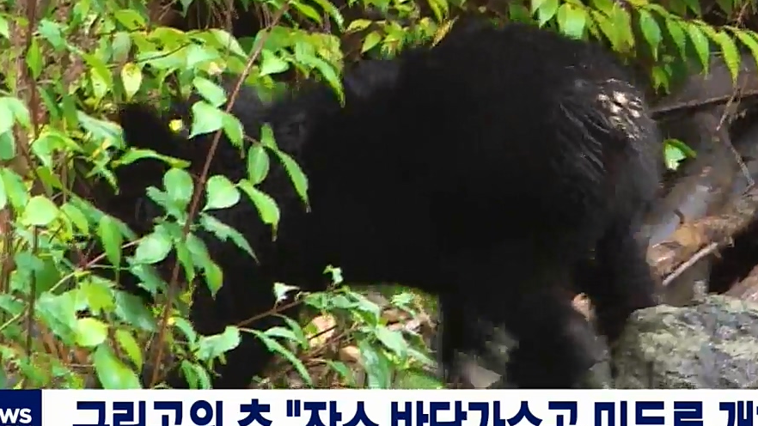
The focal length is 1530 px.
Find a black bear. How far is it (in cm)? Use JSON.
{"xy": [443, 193], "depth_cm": 341.4}
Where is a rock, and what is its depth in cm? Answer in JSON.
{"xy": [748, 362], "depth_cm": 344.4}
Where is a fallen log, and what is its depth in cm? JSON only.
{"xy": [754, 210], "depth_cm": 356.7}
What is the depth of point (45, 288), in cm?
285.6
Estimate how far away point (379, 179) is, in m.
3.429
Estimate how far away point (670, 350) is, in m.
3.497
